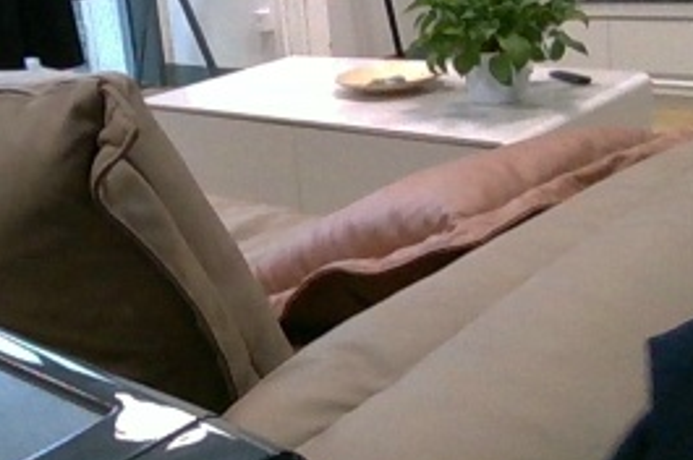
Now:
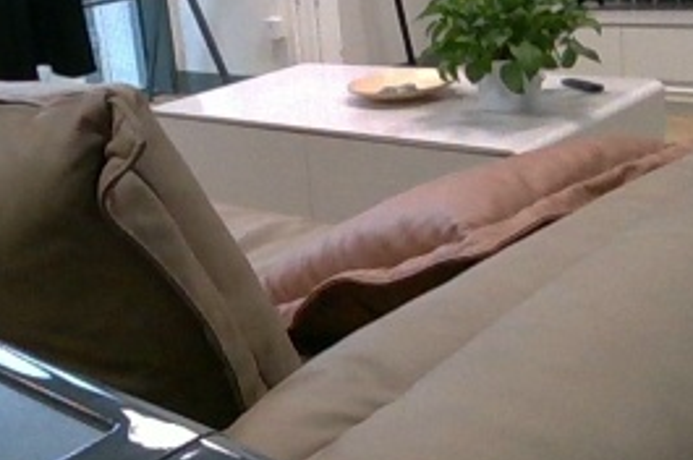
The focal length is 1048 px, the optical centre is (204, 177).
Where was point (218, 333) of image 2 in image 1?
[211, 321]
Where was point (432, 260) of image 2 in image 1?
[423, 249]
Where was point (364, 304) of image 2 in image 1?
[355, 293]
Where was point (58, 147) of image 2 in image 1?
[51, 135]
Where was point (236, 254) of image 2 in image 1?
[228, 243]
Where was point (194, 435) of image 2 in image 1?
[192, 418]
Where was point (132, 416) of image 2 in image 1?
[127, 401]
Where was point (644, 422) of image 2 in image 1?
[636, 408]
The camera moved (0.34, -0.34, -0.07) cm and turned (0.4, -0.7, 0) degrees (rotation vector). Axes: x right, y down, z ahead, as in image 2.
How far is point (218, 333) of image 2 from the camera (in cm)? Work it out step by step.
Match in image 1: (211, 321)
Lens distortion: small
Corrected for the turn = (211, 321) rotated by (-0.4, 0.7, 0) degrees = (224, 328)
Parallax in x = 224 - 218 = 6 px, too small to triangulate
Depth ≈ 68.9 cm
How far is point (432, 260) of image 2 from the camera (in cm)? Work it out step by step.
Match in image 1: (423, 249)
Lens distortion: small
Corrected for the turn = (423, 249) rotated by (-0.4, 0.7, 0) degrees = (437, 257)
Parallax in x = 437 - 432 = 5 px, too small to triangulate
Depth ≈ 99.7 cm
